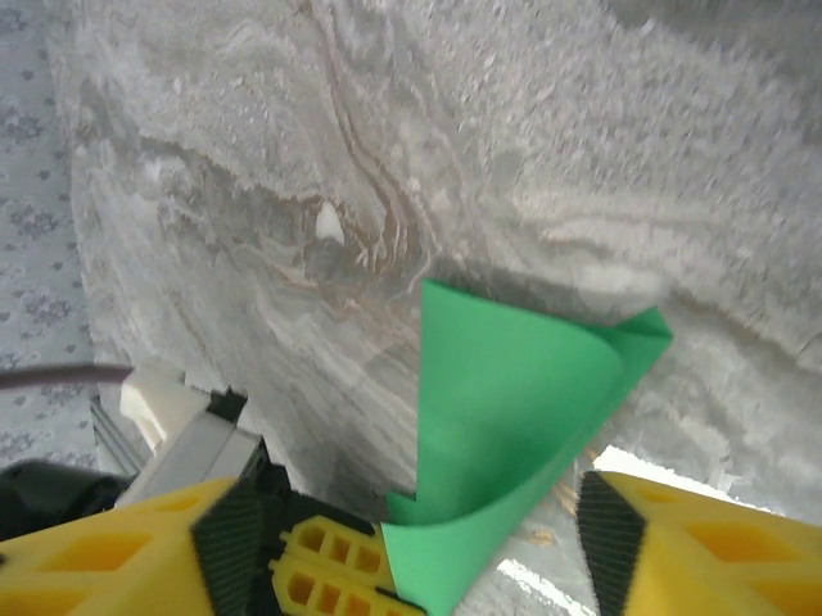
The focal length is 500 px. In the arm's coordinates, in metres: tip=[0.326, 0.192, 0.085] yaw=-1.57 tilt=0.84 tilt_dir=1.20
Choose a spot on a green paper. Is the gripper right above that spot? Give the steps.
Green paper: at (520, 385)
Going straight down, the gripper lands at: (595, 402)
Offset right in the image ≈ -0.025 m
Offset up in the image ≈ -0.001 m
Image right, in the arm's axes = (cos(yaw), sin(yaw)) = (cos(-1.57), sin(-1.57)) = (0.001, -1.000)
Image up, in the arm's axes = (-sin(yaw), cos(yaw)) = (1.000, 0.001)
Move = offset right × image right + offset up × image up = -0.025 × (0.001, -1.000) + (-0.001) × (1.000, 0.001) = (-0.001, 0.025) m
Goal = tip + move = (0.326, 0.192) + (-0.001, 0.025) = (0.325, 0.217) m
Distance to move = √((-0.001)² + 0.025²) = 0.025 m
Lined up (within 0.02 m)? 0.025 ≥ 0.02, so no
